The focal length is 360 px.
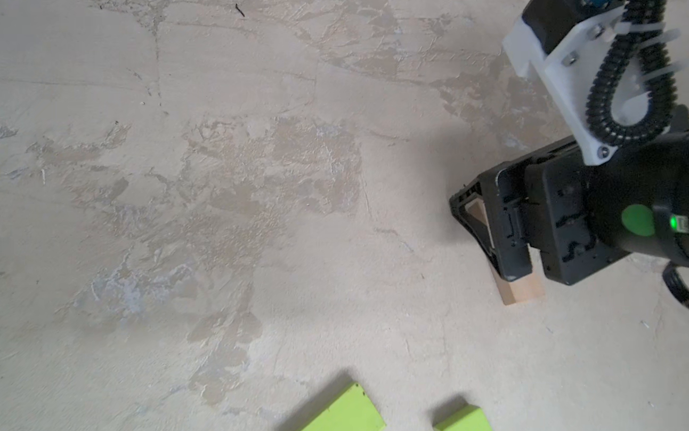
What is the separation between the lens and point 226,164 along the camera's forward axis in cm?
27.8

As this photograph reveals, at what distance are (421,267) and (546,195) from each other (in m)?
0.105

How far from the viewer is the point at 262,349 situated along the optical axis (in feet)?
0.776

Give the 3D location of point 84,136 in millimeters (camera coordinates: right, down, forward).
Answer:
(-204, -57, 268)

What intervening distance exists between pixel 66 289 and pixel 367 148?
0.240m

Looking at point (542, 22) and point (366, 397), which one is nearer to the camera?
point (542, 22)

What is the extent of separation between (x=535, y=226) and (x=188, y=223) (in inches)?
8.96

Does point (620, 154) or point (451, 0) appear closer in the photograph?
point (620, 154)

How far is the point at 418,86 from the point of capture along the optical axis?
0.334 meters

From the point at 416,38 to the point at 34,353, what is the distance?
38.5cm

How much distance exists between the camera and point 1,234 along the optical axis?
9.20 inches

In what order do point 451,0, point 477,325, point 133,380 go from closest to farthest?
point 133,380, point 477,325, point 451,0

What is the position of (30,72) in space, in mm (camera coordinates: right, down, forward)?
(-259, -109, 279)

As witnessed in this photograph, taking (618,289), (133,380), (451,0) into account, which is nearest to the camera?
(133,380)

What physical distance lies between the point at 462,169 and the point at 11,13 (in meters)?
0.410

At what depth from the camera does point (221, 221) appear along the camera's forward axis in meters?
0.262

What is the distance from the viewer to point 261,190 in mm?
275

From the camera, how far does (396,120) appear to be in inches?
12.49

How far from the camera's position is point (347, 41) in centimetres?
34.0

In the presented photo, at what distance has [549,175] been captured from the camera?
191 mm

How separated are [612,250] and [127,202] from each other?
0.314m

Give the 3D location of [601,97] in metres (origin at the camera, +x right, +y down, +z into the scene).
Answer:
(0.115, -0.049, 0.171)

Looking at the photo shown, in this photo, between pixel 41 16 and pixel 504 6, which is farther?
pixel 504 6
